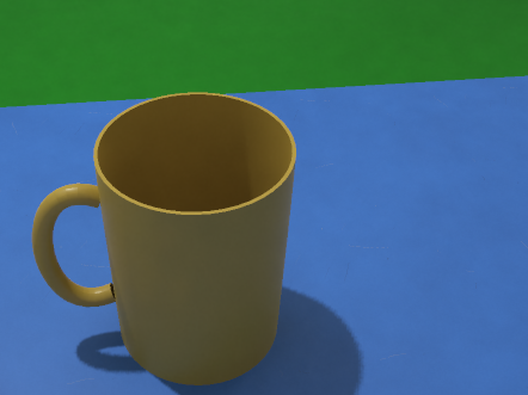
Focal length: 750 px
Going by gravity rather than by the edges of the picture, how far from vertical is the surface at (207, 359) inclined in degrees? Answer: About 1°.
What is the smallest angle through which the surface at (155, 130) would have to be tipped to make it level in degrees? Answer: About 89°.
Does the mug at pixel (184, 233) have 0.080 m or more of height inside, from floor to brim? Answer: Yes.
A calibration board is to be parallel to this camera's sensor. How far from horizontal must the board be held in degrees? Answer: About 49°.
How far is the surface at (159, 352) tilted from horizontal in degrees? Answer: About 89°.
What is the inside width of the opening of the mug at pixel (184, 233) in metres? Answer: About 0.087 m.
